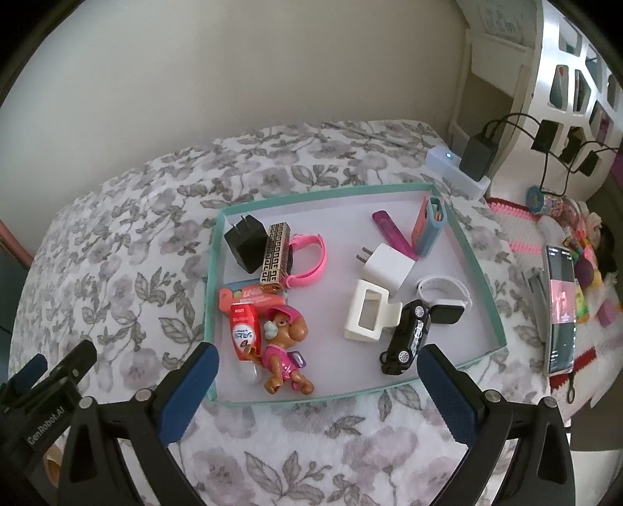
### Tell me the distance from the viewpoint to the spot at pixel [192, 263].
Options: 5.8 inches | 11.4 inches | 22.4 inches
11.4 inches

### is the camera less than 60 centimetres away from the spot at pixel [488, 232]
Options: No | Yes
Yes

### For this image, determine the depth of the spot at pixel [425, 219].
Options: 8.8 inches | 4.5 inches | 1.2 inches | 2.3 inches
8.8 inches

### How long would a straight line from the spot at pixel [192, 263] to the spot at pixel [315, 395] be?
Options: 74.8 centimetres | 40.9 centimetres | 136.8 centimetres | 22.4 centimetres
22.4 centimetres

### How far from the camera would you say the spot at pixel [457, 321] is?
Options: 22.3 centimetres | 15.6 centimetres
22.3 centimetres

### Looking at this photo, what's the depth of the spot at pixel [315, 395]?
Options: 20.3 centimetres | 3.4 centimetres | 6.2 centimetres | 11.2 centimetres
20.3 centimetres

